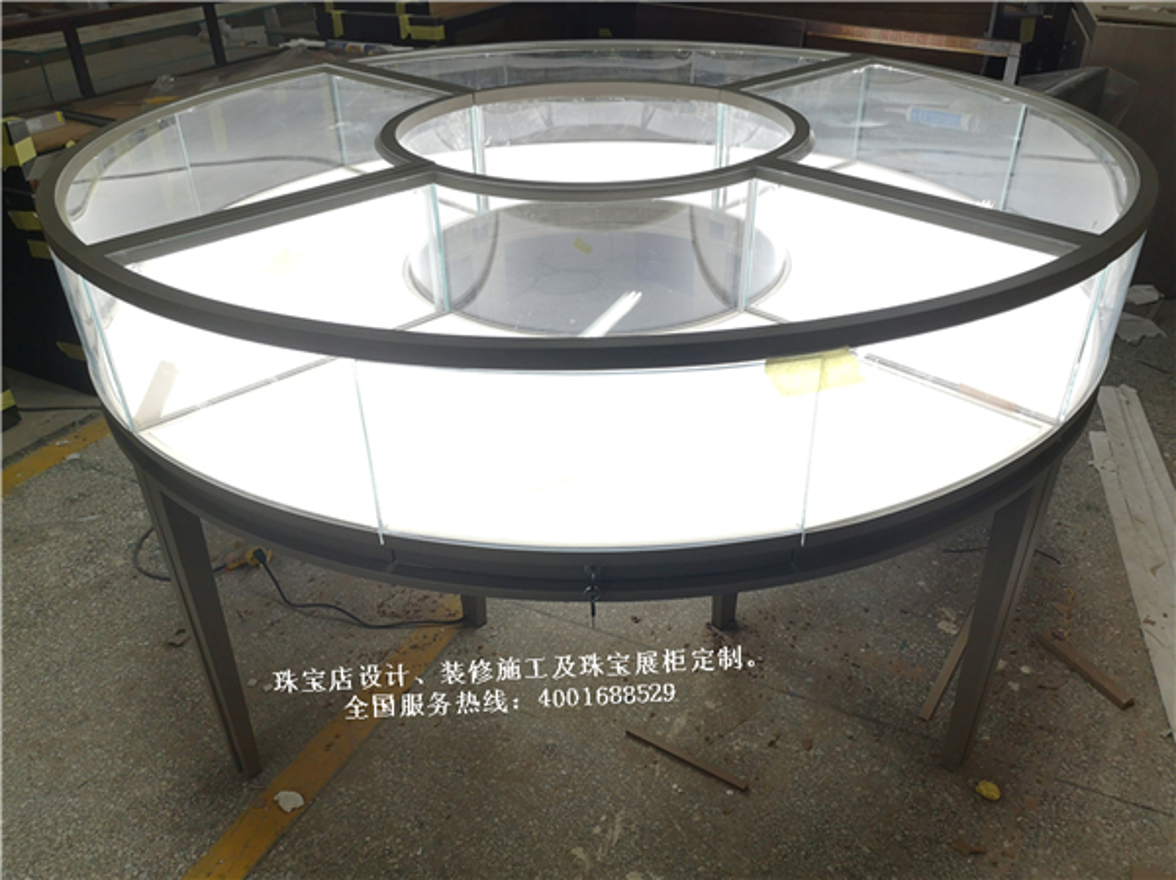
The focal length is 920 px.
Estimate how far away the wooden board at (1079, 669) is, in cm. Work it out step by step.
Opposite edges: (1039, 632), (1132, 706)
True size ~ 24.6 cm
Size in the image = sqrt((1132 - 1039)**2 + (706 - 632)**2) = 119 px
Distance from the camera = focal length * true size / size in the image = 920 * 24.6 / 119 = 190.2 cm
